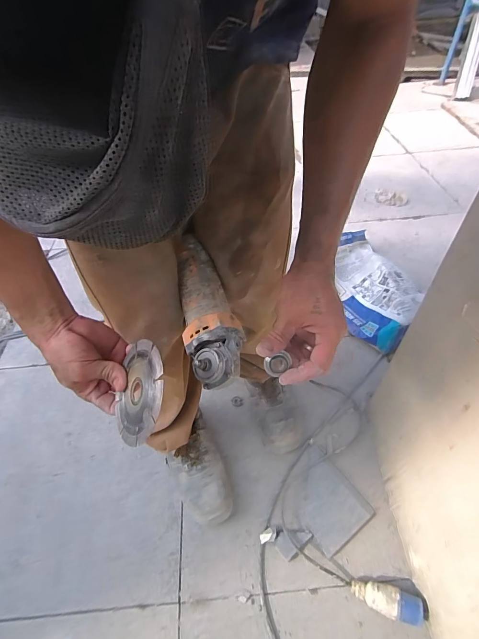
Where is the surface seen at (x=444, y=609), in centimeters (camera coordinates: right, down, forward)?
(33.2, 47.1, 53.6)

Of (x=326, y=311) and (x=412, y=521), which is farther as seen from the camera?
(x=412, y=521)

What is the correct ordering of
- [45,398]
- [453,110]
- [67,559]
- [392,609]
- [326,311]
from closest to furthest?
1. [326,311]
2. [392,609]
3. [67,559]
4. [45,398]
5. [453,110]

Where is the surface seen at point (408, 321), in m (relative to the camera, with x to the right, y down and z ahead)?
(0.463, 0.005, 0.906)

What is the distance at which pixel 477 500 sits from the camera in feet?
1.457

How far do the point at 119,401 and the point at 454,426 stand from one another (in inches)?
18.55

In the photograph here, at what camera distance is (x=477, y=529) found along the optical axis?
1.456 ft

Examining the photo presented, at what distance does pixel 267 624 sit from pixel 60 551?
452 mm

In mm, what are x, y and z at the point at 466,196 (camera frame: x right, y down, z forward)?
(1092, -594, 1590)

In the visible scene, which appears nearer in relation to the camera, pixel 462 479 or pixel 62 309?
pixel 62 309

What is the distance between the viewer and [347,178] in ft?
1.103

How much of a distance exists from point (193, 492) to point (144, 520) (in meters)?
0.134

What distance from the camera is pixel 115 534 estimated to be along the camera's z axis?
0.719m

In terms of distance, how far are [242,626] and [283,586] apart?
0.099 metres

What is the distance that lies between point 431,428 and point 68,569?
768 mm

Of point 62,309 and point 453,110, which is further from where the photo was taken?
point 453,110

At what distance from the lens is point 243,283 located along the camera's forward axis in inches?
18.91

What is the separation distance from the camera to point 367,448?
2.637ft

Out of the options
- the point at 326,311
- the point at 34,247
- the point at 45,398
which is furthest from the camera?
the point at 45,398

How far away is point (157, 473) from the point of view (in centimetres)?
79.2

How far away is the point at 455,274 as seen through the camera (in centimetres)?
46.7

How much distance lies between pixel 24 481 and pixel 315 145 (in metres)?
0.951

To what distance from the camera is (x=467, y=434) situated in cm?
46.0
